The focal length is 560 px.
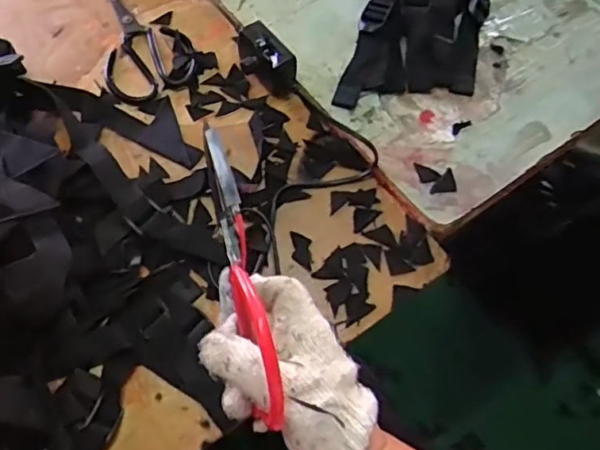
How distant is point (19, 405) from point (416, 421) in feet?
2.91

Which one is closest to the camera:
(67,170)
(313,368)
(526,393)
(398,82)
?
(313,368)

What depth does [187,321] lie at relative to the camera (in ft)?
1.62

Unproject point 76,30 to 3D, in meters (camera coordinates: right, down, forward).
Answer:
(-0.262, -0.228, 0.616)

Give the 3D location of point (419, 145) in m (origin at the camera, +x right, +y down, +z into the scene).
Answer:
(0.114, -0.079, 0.570)

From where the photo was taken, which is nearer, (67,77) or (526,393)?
(67,77)

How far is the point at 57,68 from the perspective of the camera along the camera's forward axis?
593 mm

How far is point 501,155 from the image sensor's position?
56.2 centimetres

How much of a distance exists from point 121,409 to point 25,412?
9.3 cm

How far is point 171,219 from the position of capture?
0.52 m

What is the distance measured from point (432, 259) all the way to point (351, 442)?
231 mm

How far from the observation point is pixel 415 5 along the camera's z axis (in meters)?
0.60

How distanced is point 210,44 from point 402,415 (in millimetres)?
812

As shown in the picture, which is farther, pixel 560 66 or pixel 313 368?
pixel 560 66

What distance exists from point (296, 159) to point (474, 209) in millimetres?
171

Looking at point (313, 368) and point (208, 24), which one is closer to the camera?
point (313, 368)

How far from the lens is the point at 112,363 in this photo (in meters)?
0.48

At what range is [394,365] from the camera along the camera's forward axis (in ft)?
3.81

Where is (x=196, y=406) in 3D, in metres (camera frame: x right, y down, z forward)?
(-0.088, 0.151, 0.479)

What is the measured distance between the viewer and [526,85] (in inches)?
23.05

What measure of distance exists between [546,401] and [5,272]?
1.04 metres

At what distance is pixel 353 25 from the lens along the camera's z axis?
23.96 inches

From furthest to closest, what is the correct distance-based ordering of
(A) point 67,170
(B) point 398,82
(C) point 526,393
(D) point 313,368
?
(C) point 526,393, (B) point 398,82, (A) point 67,170, (D) point 313,368
